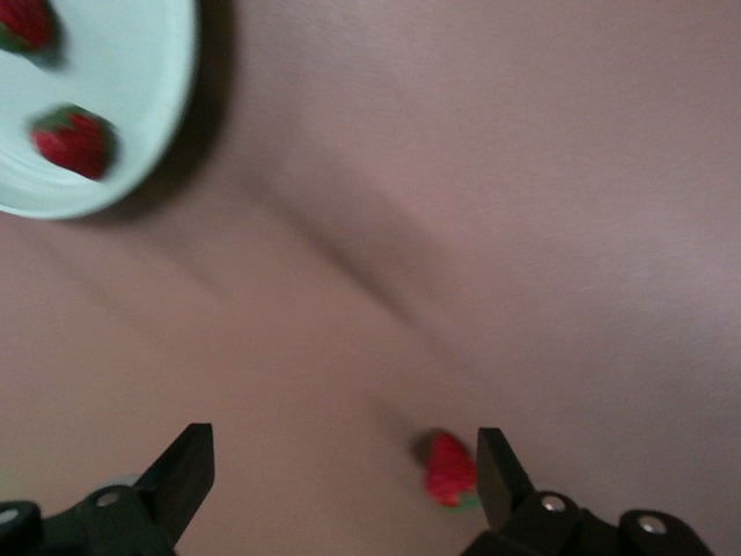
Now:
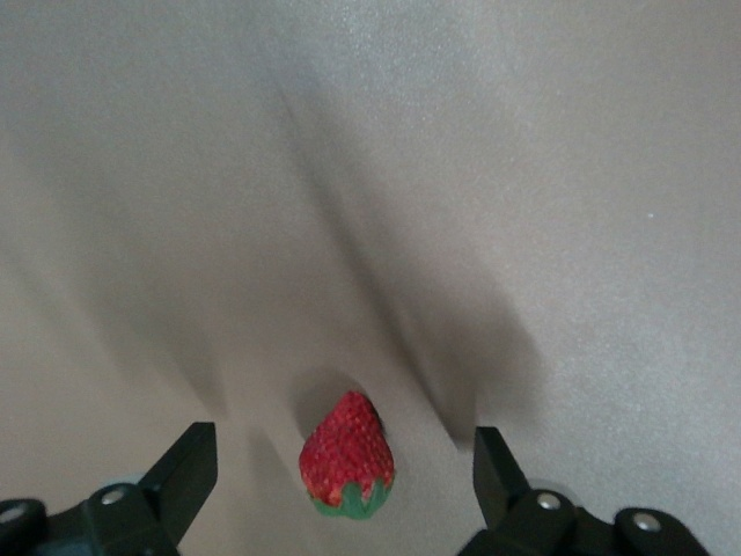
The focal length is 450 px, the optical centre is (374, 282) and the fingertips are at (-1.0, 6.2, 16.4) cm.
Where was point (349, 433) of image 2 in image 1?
[454, 463]
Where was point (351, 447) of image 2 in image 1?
[458, 471]
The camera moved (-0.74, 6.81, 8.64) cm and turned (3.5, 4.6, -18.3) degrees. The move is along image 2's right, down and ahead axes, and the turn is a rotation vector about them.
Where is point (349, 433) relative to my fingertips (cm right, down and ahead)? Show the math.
In image 1: (454, 463)
Lens distortion: small
With the camera's turn undone = (454, 463) rotated by (-3.5, -4.6, 18.3) degrees = (353, 505)
Shift in y = 505 - 433 = 72 px
Pixels from centre = 505 - 282 = 223 px
Depth = (focal length · move down - pixels from centre · move ahead) / shift = (450 · 6.81 - 223 · 8.64) / 72 = (3064.5 - 1926.72) / 72 = 1137.78 / 72 = 15.8 cm
Right of the camera = (x - centre x) · depth / focal length = (349 - 374) · 15.8 / 450 = -0.9 cm
Down from the camera = (y - centre y) · depth / focal length = (433 - 282) · 15.8 / 450 = 5.3 cm
From the fingertips = (right, down, depth) - fingertips = (-0.9, 5.3, 15.8) - (-1.0, 6.2, 16.4) = (0.1, -0.9, -0.6) cm
Would the fingertips close on that exact spot? yes
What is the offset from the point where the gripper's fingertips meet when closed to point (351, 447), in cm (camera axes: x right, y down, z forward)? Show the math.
In image 1: (458, 471)
Lens distortion: small
With the camera's turn undone = (458, 471) rotated by (-3.5, -4.6, 18.3) degrees = (354, 514)
Shift in y = 514 - 447 = 67 px
Pixels from centre = 514 - 282 = 232 px
Depth = (focal length · move down - pixels from centre · move ahead) / shift = (450 · 6.81 - 232 · 8.64) / 67 = (3064.5 - 2004.48) / 67 = 1060.02 / 67 = 15.8 cm
Right of the camera = (x - centre x) · depth / focal length = (351 - 374) · 15.8 / 450 = -0.8 cm
Down from the camera = (y - centre y) · depth / focal length = (447 - 282) · 15.8 / 450 = 5.8 cm
From the fingertips = (right, down, depth) - fingertips = (-0.8, 5.8, 15.8) - (-1.0, 6.2, 16.4) = (0.2, -0.4, -0.6) cm
Would the fingertips close on that exact spot? yes
